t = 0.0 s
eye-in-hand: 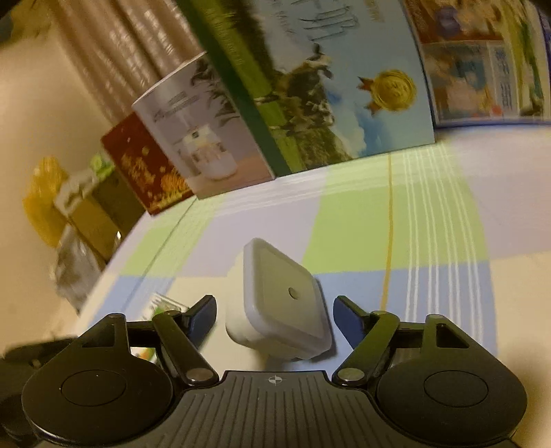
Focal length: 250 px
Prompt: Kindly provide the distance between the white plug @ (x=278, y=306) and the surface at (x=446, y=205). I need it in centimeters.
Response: 15.9 centimetres

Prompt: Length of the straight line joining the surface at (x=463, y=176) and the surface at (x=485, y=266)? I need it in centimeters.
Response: 9.9 centimetres

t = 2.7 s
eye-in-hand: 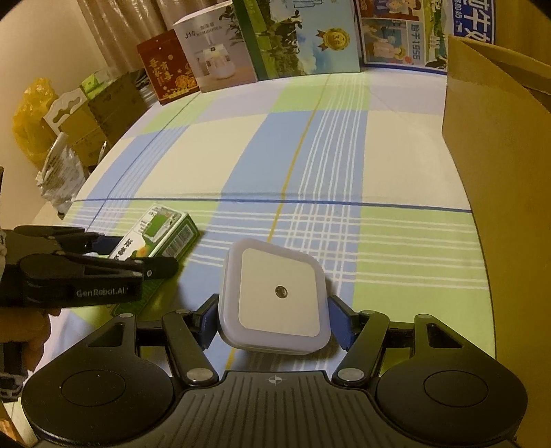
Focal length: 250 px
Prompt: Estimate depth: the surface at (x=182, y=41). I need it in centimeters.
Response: 37.6 centimetres

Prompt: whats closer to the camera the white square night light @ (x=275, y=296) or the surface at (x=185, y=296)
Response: the white square night light @ (x=275, y=296)

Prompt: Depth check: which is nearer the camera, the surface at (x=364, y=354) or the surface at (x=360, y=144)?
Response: the surface at (x=364, y=354)

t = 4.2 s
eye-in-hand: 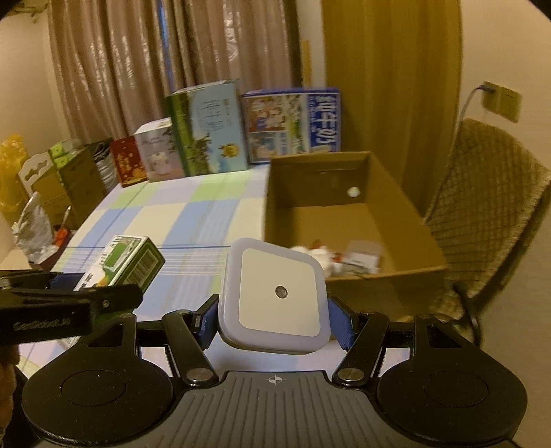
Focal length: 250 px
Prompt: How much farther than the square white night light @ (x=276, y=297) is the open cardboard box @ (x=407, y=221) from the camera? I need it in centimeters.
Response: 22.5 centimetres

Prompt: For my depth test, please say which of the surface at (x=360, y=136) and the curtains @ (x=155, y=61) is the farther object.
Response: the curtains @ (x=155, y=61)

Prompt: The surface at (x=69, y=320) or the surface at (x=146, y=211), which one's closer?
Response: the surface at (x=69, y=320)

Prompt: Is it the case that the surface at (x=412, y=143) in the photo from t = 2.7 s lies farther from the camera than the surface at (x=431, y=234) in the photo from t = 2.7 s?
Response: yes

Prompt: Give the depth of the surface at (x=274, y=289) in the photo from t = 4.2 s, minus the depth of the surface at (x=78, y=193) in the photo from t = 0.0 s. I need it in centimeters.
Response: -92.5 centimetres

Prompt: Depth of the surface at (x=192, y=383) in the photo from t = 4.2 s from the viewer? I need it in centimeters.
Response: 5.4 centimetres

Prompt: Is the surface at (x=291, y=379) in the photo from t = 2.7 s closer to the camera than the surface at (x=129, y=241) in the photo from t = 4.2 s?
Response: yes

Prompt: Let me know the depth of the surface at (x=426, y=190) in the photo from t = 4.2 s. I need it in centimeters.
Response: 90.0 centimetres

